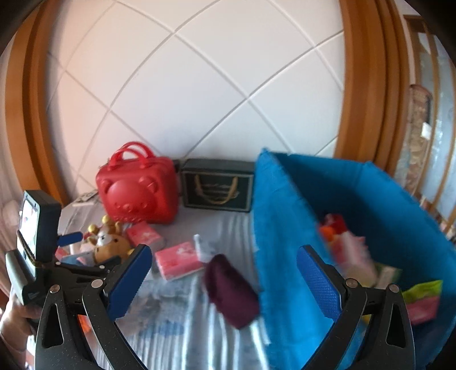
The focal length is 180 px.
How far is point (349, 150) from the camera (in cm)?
62.7
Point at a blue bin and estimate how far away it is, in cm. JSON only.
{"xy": [285, 227], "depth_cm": 24.0}
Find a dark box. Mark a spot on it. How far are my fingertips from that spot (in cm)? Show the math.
Where the fingertips would meet: pixel (226, 242), depth ≈ 12.9 cm
Dark box: pixel (218, 184), depth ≈ 63.2 cm
Forward = object depth − fingertip depth = 63.2 − 12.9 = 50.3 cm
Right of the fingertips ≈ -2.5 cm
Down from the fingertips ≈ -7.0 cm
Distance = √(forward² + right² + down²) = √(50.3² + (-2.5)² + (-7.0)²) = 50.8 cm
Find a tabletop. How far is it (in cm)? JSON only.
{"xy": [222, 224], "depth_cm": 62.5}
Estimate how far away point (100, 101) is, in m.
0.549
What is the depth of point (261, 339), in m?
0.278
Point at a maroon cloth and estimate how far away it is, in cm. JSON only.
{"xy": [230, 290], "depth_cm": 36.2}
